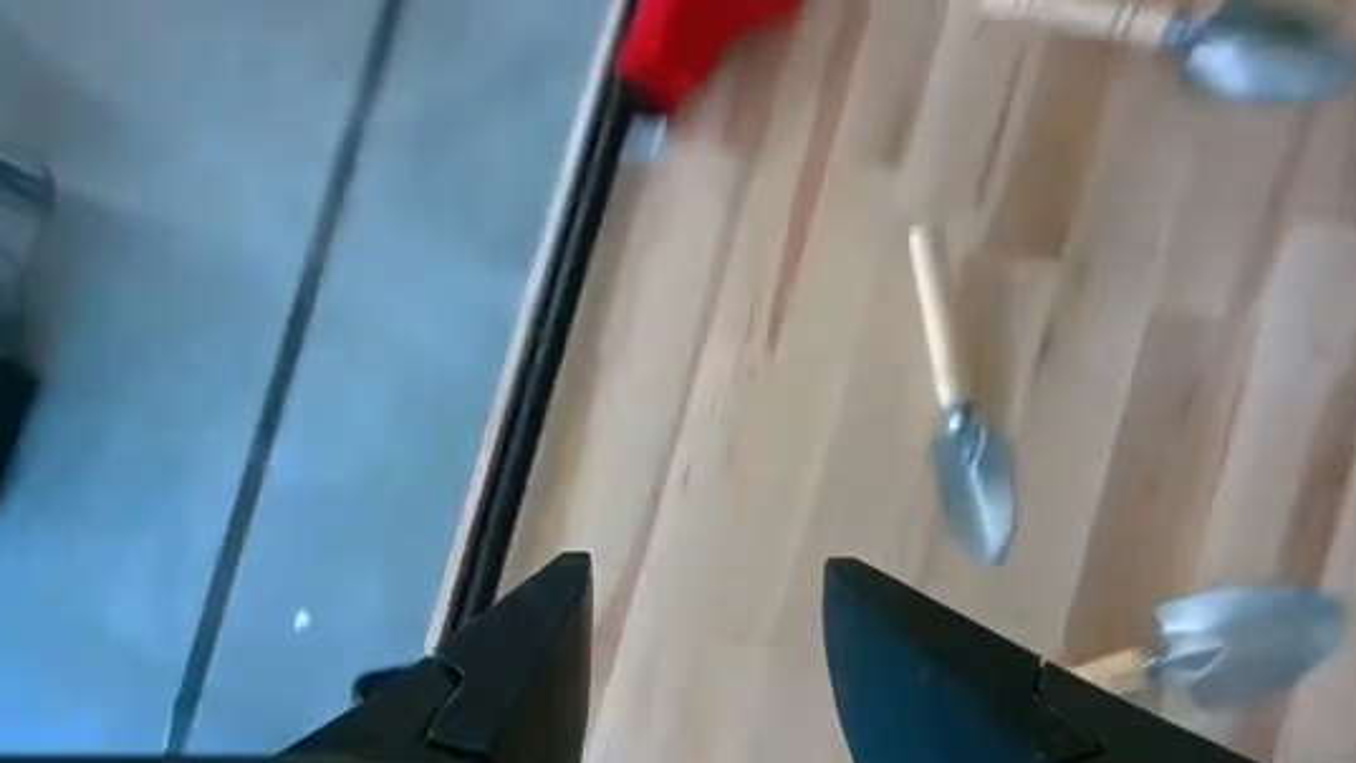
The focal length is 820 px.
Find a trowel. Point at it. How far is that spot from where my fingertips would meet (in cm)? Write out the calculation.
Where the fingertips would meet: pixel (707, 604), depth ≈ 11.0 cm
Trowel: pixel (1246, 635), depth ≈ 35.1 cm
Ahead = object depth − fingertip depth = 35.1 − 11.0 = 24.1 cm
Right of the fingertips ≈ 25.6 cm
Down from the fingertips ≈ 5.6 cm
Total distance = √(ahead² + right² + down²) = √(24.1² + 25.6² + 5.6²) = 35.6 cm
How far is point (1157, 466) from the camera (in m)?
0.376
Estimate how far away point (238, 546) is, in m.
2.087
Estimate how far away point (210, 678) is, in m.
2.051
